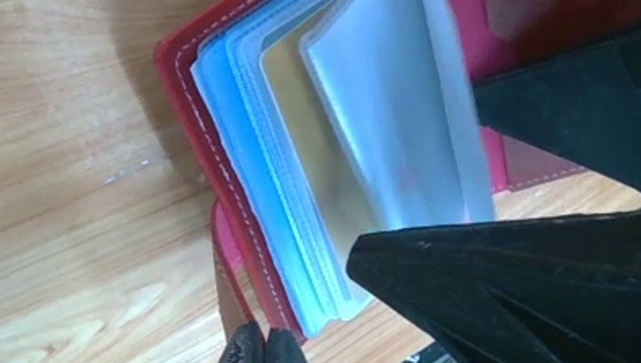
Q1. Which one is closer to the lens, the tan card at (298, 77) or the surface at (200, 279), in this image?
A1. The tan card at (298, 77).

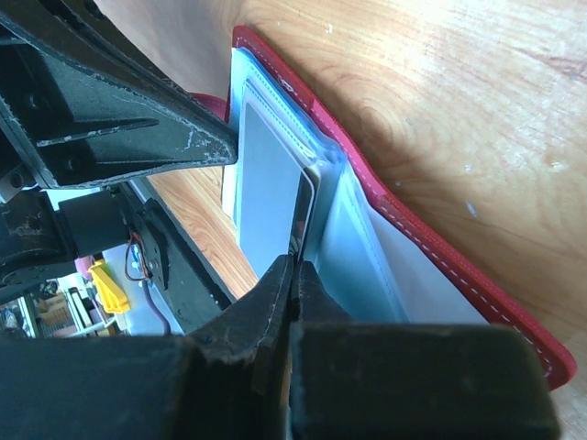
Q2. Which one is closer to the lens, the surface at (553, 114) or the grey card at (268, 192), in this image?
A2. The surface at (553, 114).

